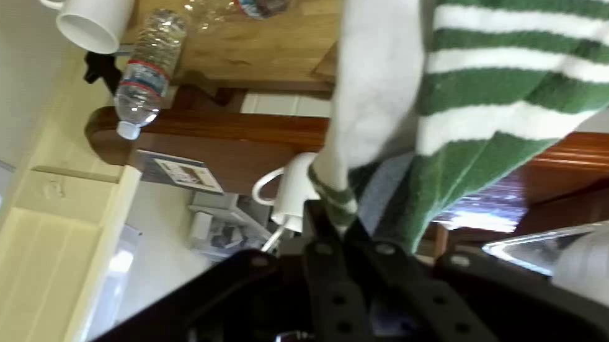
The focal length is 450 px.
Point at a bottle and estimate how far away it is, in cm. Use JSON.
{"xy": [160, 39], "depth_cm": 64.9}
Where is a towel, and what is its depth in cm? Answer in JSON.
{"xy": [538, 52], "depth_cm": 13.4}
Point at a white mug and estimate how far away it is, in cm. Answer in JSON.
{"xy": [92, 21], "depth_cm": 56.2}
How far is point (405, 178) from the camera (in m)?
0.145
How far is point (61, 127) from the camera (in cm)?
100.6
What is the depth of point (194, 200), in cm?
326.8
